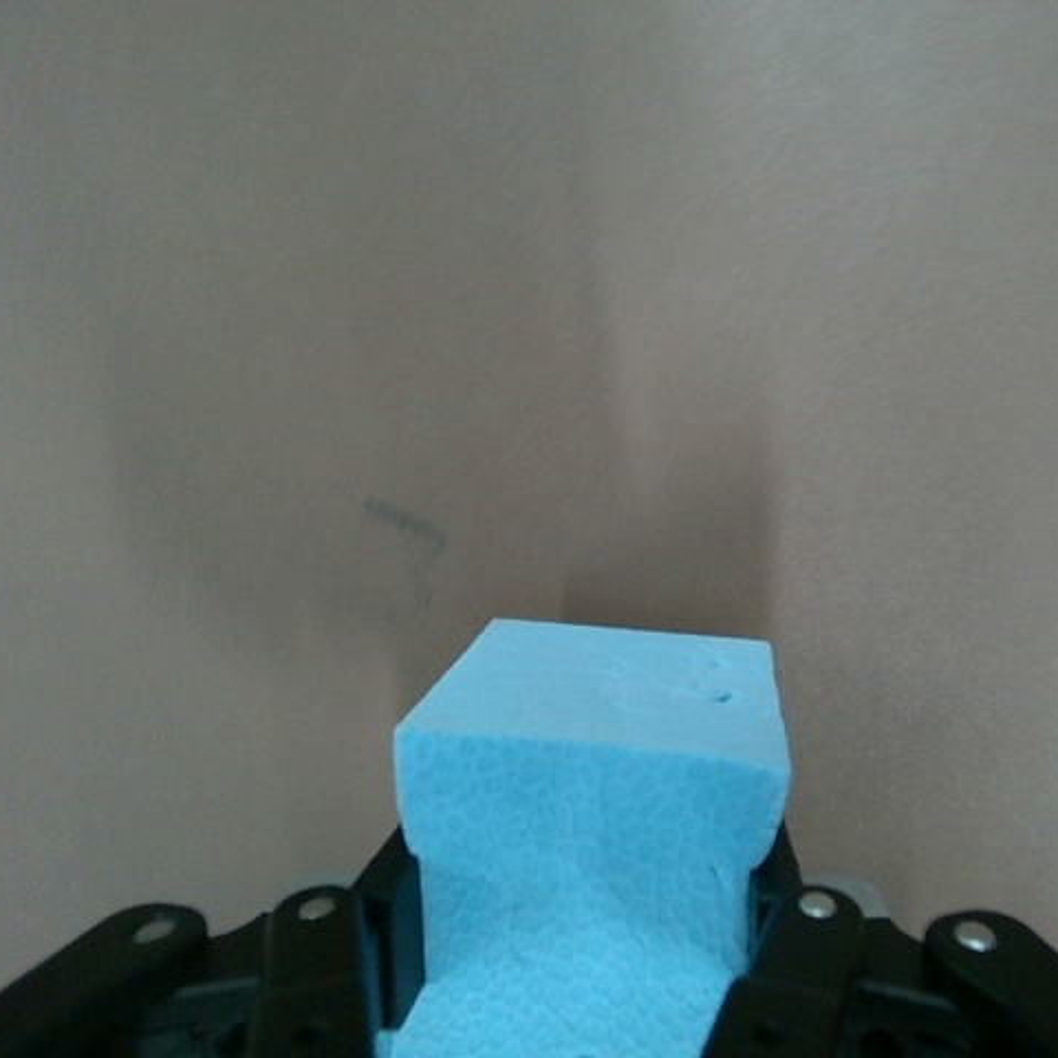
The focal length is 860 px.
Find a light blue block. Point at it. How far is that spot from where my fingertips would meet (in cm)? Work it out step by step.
Where the fingertips would meet: at (597, 861), depth ≈ 16.4 cm
Light blue block: at (596, 772), depth ≈ 12.8 cm
Ahead = object depth − fingertip depth = 12.8 − 16.4 = -3.6 cm
Right of the fingertips ≈ 0.2 cm
Down from the fingertips ≈ -2.7 cm
Distance = √(ahead² + right² + down²) = √((-3.6)² + 0.2² + (-2.7)²) = 4.5 cm
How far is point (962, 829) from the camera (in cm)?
19.8
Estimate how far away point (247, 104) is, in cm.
17.8
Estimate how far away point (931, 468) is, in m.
0.19
